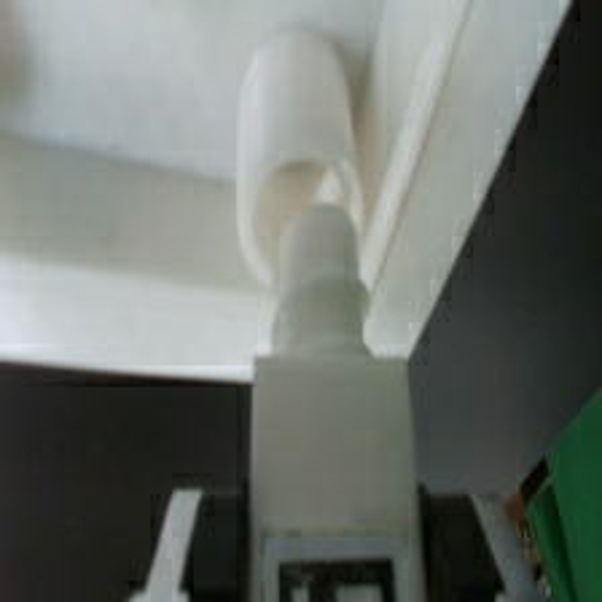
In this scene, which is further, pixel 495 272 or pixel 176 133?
pixel 495 272

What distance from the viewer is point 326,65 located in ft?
0.375

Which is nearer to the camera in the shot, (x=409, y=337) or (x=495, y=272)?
(x=409, y=337)

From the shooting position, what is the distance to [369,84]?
12.3 cm

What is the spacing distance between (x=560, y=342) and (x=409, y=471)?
167 mm

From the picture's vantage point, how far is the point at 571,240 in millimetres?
171

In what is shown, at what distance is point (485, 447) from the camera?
25.1cm

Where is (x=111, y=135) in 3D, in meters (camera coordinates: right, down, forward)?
(-0.057, -0.027, 0.126)

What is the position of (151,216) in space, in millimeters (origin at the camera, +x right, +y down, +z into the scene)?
(-45, -13, 125)

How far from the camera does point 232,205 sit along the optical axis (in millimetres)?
135

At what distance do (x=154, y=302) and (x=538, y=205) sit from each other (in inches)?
5.43

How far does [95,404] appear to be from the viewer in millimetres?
192

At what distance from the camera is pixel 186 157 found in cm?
13.2

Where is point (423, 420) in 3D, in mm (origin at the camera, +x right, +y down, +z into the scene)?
(63, 38, 228)

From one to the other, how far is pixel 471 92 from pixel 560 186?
80mm

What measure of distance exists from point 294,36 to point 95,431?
0.151 metres

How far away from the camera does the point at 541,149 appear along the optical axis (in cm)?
14.7

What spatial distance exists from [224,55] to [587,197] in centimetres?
13.6

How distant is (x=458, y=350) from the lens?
0.200 metres

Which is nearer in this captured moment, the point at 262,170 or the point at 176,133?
the point at 262,170

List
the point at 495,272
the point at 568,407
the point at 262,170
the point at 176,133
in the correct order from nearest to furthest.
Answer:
the point at 262,170 → the point at 176,133 → the point at 495,272 → the point at 568,407

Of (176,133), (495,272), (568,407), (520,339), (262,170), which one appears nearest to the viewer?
(262,170)

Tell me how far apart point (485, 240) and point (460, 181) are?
0.205 feet
